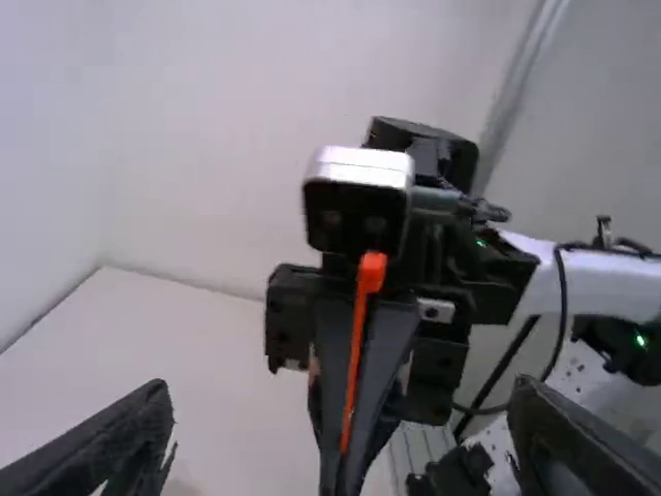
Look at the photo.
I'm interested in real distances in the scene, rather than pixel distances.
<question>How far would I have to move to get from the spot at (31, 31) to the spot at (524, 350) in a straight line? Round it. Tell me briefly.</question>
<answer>That's roughly 105 centimeters.</answer>
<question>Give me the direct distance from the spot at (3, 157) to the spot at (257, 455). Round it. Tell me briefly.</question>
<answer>I get 59 centimeters.</answer>
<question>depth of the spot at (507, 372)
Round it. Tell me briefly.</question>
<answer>That's 89 centimeters.</answer>
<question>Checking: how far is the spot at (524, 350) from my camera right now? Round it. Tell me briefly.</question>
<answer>About 87 centimeters from the camera.</answer>
